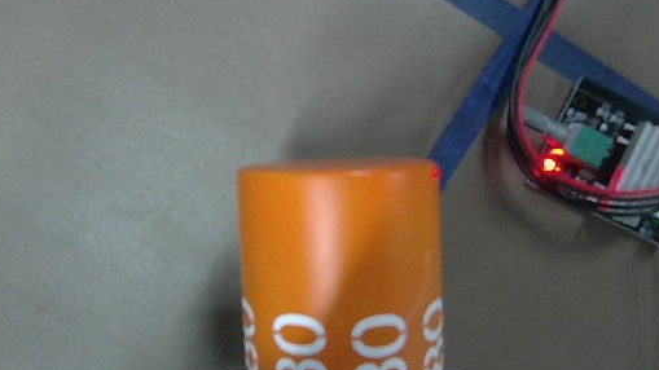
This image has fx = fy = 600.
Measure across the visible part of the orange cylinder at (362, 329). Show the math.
True size ≈ 4.4 cm
Edge pixels: (244, 332), (442, 328)
Size in pixels = sqrt((442 - 244)^2 + (332 - 328)^2) = 198 px
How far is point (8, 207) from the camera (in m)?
0.183
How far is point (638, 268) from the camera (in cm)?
19.6
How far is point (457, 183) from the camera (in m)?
0.190
